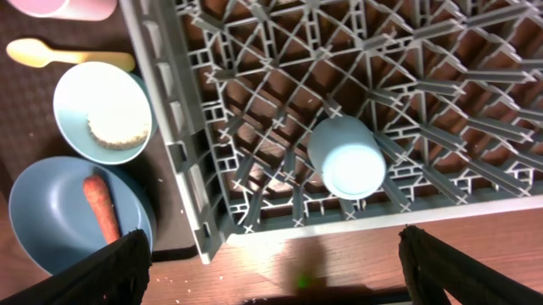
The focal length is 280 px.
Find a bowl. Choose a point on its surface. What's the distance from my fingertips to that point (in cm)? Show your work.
Where the fingertips would meet: at (268, 252), depth ≈ 9.5 cm
Bowl: at (97, 85), depth ≈ 33.7 cm
Forward = object depth − fingertip depth = 33.7 − 9.5 = 24.2 cm
Right of the fingertips ≈ -21.1 cm
Down from the fingertips ≈ -11.5 cm
Distance = √(forward² + right² + down²) = √(24.2² + (-21.1)² + (-11.5)²) = 34.1 cm
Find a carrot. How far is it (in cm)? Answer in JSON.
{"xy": [95, 187], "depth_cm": 37.2}
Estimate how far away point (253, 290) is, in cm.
43.5
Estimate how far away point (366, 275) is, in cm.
40.6
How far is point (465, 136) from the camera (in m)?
0.327
